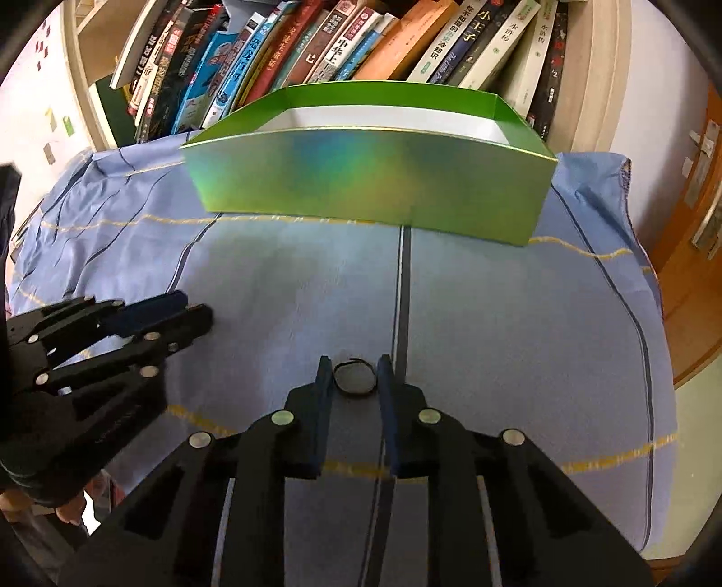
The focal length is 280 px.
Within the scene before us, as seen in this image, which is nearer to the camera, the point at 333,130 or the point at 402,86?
the point at 333,130

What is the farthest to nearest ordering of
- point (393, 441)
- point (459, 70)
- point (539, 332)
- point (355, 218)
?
point (459, 70) > point (355, 218) > point (539, 332) > point (393, 441)

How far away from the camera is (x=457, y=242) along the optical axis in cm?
18.1

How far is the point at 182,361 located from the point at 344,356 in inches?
3.82

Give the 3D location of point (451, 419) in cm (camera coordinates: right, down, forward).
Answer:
(2.9, 3.8, 7.5)

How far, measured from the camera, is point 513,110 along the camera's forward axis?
7.42 inches

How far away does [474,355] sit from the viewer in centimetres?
13.0

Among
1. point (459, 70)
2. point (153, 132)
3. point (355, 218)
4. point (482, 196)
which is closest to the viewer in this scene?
point (482, 196)

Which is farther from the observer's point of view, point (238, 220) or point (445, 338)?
point (238, 220)

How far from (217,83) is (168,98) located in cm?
8.5

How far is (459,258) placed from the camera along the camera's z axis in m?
0.17

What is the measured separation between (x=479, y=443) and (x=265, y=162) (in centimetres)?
19.9

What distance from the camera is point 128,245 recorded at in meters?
0.21

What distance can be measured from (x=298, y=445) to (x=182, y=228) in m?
0.23

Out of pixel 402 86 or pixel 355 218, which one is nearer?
pixel 355 218

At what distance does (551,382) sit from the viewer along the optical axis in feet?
0.37

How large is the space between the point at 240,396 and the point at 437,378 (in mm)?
98

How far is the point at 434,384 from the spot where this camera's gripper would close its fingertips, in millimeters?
37

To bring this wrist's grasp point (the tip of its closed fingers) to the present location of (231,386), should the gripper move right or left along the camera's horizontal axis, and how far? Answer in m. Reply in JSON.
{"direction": "left", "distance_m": 0.066}

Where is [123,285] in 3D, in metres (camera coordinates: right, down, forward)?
(-0.204, -0.008, 0.179)

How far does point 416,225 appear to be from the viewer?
0.19 m

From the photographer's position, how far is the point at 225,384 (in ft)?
0.42

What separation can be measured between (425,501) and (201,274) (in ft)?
0.64

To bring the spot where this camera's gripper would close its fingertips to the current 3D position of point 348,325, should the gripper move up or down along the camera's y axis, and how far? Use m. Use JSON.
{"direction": "up", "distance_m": 0.020}

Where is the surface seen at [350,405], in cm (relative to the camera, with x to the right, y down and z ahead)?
(-0.3, 5.1, 12.1)

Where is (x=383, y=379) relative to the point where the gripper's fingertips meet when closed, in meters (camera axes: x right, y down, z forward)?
(0.009, -0.004, -0.025)

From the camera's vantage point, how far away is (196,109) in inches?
12.90
